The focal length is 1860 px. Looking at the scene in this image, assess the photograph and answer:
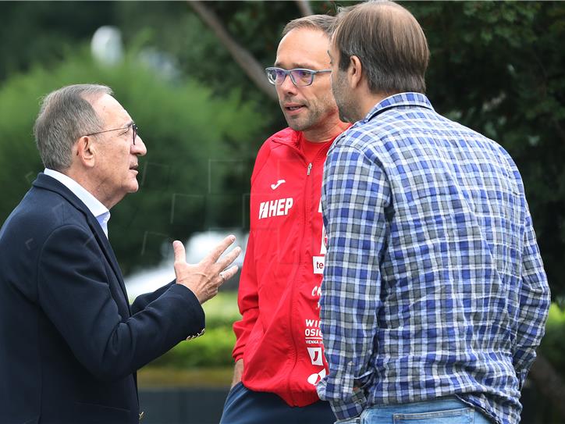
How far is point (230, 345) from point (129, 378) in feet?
42.6

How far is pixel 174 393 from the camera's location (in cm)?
1771

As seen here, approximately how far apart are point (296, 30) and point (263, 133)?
5676 mm

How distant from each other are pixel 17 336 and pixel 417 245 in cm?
148

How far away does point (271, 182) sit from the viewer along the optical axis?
265 inches

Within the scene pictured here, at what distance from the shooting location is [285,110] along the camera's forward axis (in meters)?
6.78

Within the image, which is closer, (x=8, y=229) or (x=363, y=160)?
(x=363, y=160)

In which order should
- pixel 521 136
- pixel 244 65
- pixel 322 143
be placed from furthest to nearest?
pixel 244 65, pixel 521 136, pixel 322 143

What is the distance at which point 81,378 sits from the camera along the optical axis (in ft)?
18.2

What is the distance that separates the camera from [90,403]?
5.57 metres

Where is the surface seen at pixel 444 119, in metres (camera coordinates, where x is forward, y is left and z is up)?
(5.05, -0.44, 0.25)

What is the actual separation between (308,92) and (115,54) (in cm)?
2180

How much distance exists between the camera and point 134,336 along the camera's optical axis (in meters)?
5.40

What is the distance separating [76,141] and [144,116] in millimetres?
17803

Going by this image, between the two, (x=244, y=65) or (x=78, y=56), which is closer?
(x=244, y=65)

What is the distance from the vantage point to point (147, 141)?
21.0m

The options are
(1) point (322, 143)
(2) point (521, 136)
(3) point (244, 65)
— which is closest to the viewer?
(1) point (322, 143)

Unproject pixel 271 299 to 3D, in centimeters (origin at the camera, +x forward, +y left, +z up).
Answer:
(646, 4, -30)

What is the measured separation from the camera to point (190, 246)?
83.2 ft

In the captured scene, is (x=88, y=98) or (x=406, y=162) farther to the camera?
(x=88, y=98)

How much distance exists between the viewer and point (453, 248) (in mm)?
4576

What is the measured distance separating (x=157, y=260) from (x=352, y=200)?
65.8 feet

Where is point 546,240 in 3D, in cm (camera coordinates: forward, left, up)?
(910, -129, -14)
